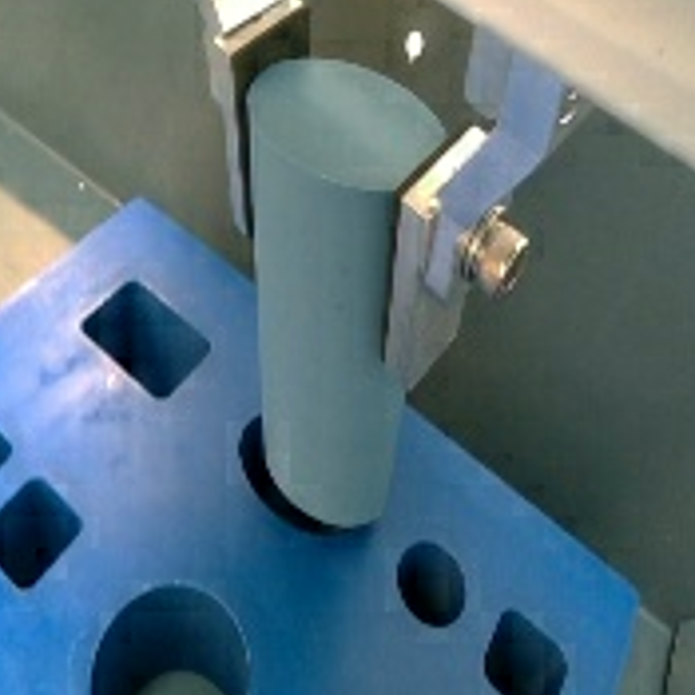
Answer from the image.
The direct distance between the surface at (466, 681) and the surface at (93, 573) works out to eleven centimetres.
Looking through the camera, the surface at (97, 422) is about twenty centimetres away.
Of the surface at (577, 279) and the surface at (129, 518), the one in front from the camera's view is the surface at (129, 518).
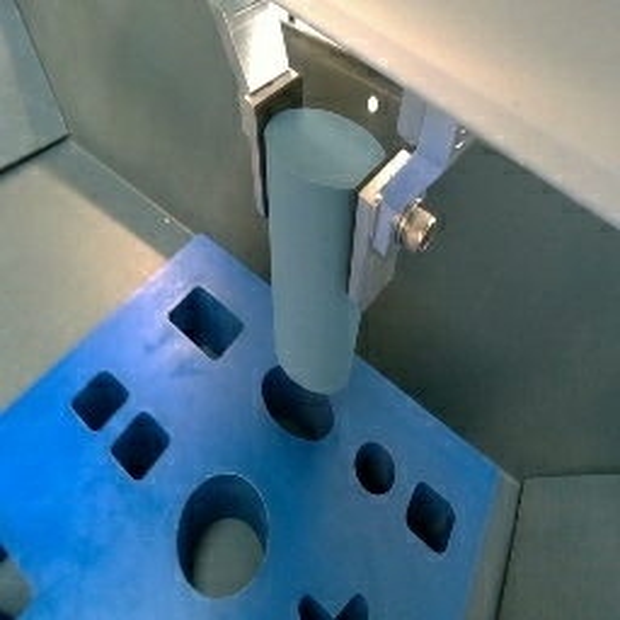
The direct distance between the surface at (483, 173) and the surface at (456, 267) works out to five centimetres.
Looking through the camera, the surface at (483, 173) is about twenty-two centimetres away.
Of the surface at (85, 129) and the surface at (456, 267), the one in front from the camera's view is the surface at (456, 267).
